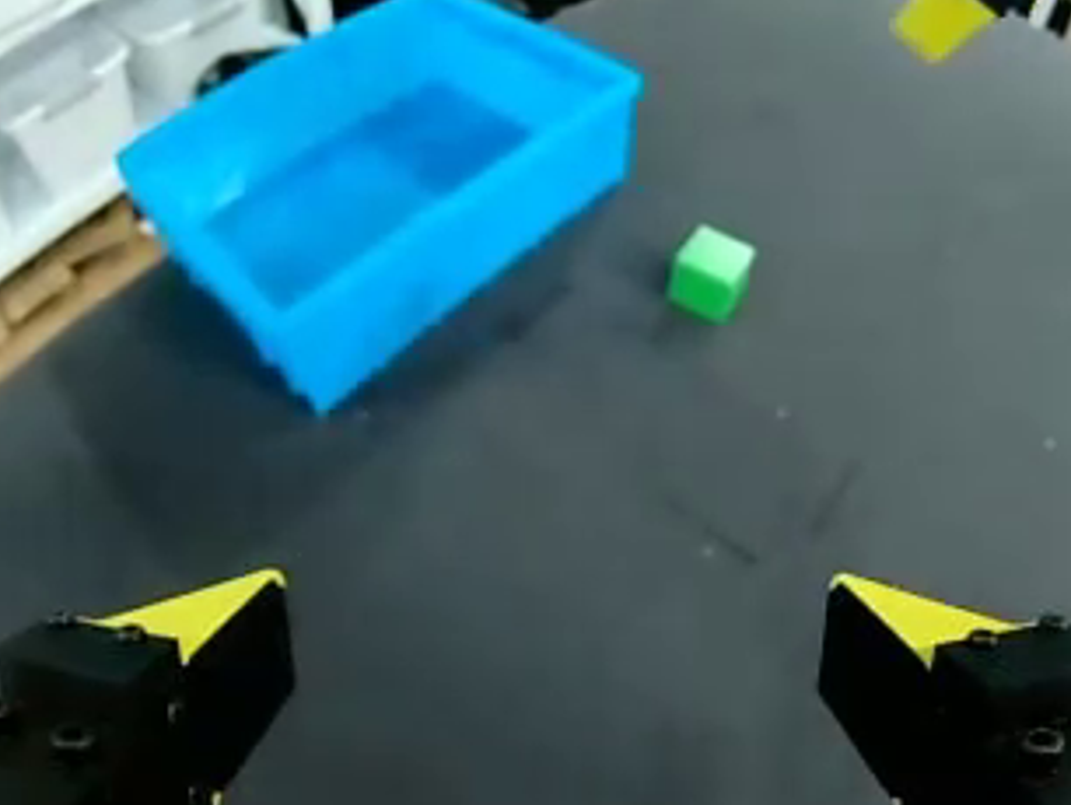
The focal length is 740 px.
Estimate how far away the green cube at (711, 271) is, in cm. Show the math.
True size ~ 4.3 cm
Endpoints: (693, 314), (728, 234)
Size in pixels = sqrt((728 - 693)**2 + (314 - 234)**2) = 87 px
Distance from the camera = focal length * true size / size in pixels = 740 * 4.3 / 87 = 36.6 cm
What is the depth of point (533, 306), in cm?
36.0
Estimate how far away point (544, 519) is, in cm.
29.0
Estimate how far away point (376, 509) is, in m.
0.291
